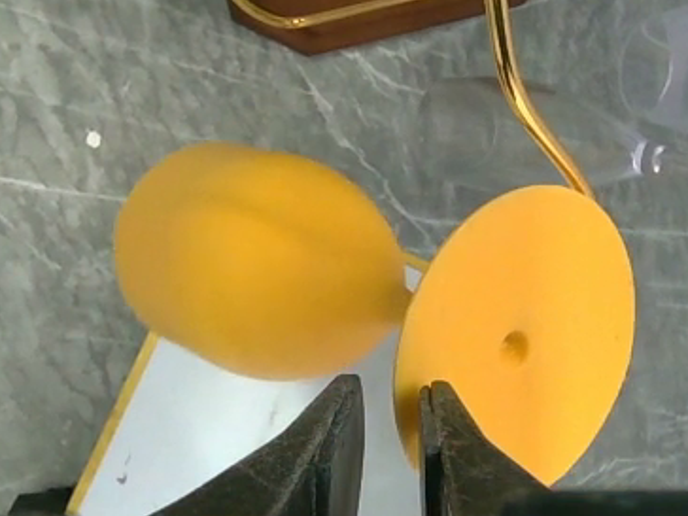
> In this image, is the point at (439, 210) over 900 millimetres away from the camera?
no
> Say whether the point at (543, 27) sits closer to the lens than the point at (33, 414) does.
no
> What distance is the point at (326, 511) from the camera at? In mm, please. A rough figure will do.
82
> Let me check the distance from the point at (326, 511) to the point at (543, 27). In mm, please. A rough figure will do.
457
> Next, the distance between the point at (33, 414) and the point at (284, 271). In mm, please. A rough figure will do.
242
> The point at (284, 271) vs the point at (418, 312): how much deeper into the scene is the first? In mm, please. A rough figure will do.
66
> What distance separates the point at (210, 418) from the camera? In mm, please. A rough figure will do.
385
